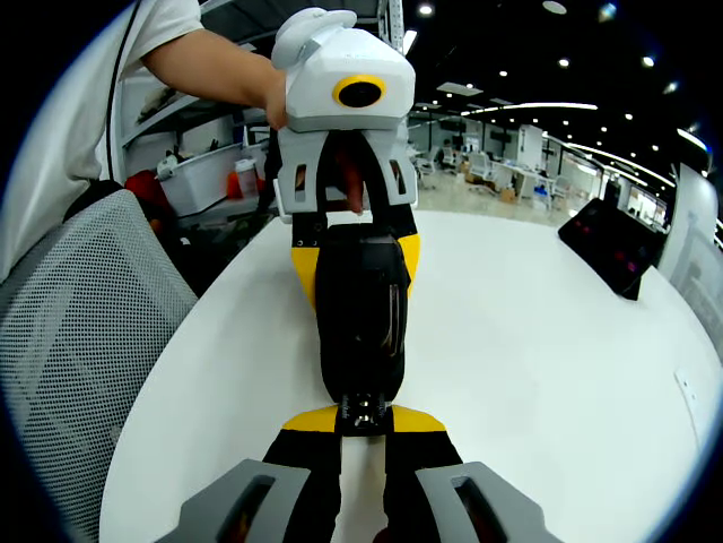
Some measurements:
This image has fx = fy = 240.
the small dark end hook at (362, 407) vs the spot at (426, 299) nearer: the small dark end hook at (362, 407)
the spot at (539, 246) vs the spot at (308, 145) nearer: the spot at (308, 145)
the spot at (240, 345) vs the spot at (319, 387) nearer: the spot at (319, 387)
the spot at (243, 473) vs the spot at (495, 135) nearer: the spot at (243, 473)
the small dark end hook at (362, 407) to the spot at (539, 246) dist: 39.2 centimetres
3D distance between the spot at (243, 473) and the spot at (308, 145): 17.0 centimetres
